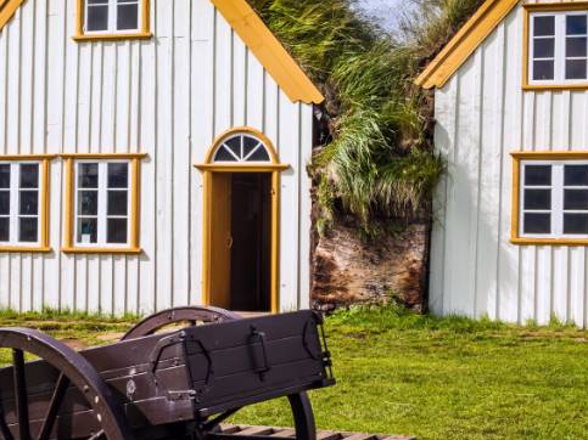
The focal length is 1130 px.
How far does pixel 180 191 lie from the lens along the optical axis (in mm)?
15787

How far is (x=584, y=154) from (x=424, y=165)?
6.84ft

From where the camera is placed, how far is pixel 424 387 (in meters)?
10.2

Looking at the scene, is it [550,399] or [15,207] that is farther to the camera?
[15,207]

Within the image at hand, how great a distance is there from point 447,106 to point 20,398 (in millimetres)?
11864

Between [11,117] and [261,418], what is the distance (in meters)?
9.21

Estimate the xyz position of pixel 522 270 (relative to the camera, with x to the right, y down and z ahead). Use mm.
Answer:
(2992, 666, 15093)

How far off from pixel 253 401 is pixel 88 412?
627mm

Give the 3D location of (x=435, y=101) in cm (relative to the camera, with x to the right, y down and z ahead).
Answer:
(191, -161, 1555)

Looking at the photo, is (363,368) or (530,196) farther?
(530,196)

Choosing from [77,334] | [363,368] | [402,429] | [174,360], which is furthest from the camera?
[77,334]

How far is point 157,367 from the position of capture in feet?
13.3

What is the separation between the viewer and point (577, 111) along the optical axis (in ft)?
49.6

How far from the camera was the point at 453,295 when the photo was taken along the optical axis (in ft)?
50.2

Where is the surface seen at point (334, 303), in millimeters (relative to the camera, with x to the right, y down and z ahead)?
(525, 1111, 15080)

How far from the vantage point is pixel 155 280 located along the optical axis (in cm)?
1585

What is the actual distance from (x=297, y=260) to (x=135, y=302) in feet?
8.01

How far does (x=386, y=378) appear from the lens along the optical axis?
10690mm

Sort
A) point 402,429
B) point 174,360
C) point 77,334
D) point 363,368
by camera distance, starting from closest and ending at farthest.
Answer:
point 174,360
point 402,429
point 363,368
point 77,334

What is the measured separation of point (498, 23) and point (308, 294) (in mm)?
4447

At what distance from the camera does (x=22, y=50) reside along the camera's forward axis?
16.5m

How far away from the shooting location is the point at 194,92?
51.7 feet

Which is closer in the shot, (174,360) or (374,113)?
(174,360)
